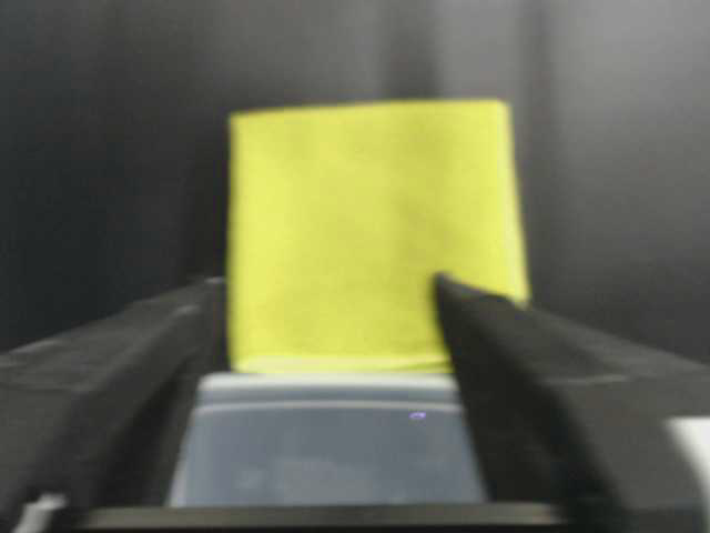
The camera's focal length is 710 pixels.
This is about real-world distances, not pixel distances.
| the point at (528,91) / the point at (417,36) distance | 0.075 metres. |
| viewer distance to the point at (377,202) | 0.391 metres. |
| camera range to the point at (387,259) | 0.384 metres. |
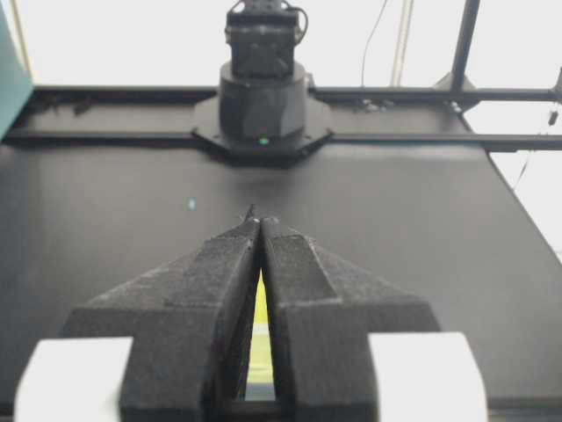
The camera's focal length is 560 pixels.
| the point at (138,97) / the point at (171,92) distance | 0.046 metres. |
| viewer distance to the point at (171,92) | 0.764 metres. |
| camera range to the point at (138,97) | 0.764 metres. |
